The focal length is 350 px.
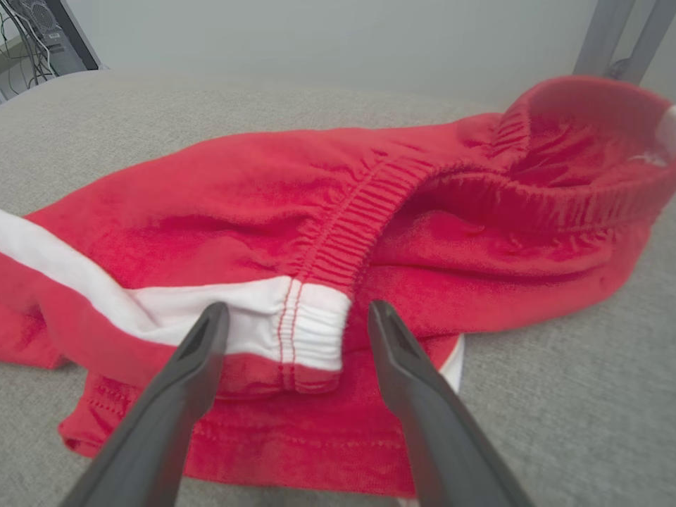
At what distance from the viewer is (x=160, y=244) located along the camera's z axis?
0.418 ft

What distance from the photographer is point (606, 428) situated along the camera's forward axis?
0.105 metres

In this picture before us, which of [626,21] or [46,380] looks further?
[626,21]

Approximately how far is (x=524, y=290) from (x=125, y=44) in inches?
38.00

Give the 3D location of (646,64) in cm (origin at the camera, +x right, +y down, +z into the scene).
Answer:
(32.7, -20.1, 40.8)

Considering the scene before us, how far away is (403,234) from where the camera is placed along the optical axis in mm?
132

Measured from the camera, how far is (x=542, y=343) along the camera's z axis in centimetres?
12.9

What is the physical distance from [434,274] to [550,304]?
0.040 m

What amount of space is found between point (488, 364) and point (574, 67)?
17.91 inches

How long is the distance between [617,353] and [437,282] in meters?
0.061

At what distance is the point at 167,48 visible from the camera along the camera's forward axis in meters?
0.707

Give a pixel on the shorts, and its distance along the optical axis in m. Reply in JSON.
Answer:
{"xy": [239, 190], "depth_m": 0.126}

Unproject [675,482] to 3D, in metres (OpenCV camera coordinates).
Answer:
(0.089, 0.060, 0.092)

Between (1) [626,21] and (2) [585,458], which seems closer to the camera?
(2) [585,458]

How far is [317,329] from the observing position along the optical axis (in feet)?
0.332

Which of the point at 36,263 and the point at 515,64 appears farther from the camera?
the point at 515,64

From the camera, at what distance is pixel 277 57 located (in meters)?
0.608

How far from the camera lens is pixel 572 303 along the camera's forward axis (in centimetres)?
12.8
